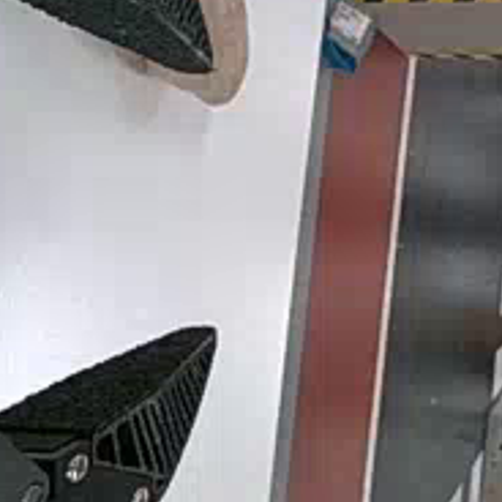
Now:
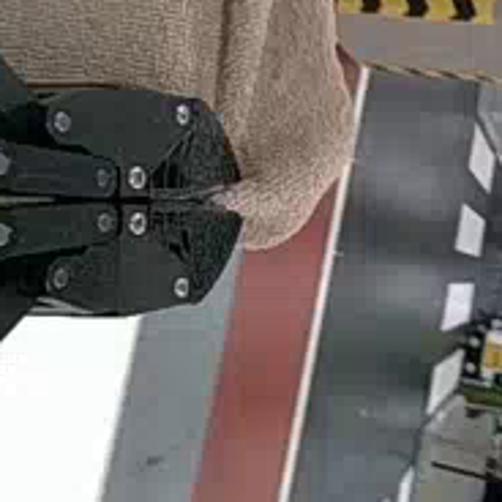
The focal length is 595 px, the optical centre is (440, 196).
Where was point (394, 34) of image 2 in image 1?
[443, 20]
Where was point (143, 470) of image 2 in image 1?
hidden
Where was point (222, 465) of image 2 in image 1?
[310, 461]
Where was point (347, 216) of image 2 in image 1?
[406, 207]
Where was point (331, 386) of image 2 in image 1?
[402, 376]
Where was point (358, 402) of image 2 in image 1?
[428, 390]
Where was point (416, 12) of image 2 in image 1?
out of view
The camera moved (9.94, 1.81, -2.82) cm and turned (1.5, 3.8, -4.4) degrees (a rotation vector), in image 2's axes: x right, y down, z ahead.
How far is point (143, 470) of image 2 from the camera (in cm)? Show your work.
Match in image 1: hidden, so can't triangulate
Depth by eye ≈ 184.8 cm
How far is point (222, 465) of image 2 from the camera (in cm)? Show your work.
Match in image 1: (310, 461)
Lens distortion: small
With the camera's turn undone = (310, 461) rotated by (-1.5, -3.8, 4.4) degrees = (245, 472)
Shift in x = 245 − 222 = 23 px
Pixels from centre = 245 − 440 = -195 px
Depth = (focal length × move right − pixels from centre × move ahead) / shift = (595 × 9.94 − (-195) × (-2.82)) / 23 = (5914.3 − 549.9) / 23 = 5364.4 / 23 = 233.2 cm
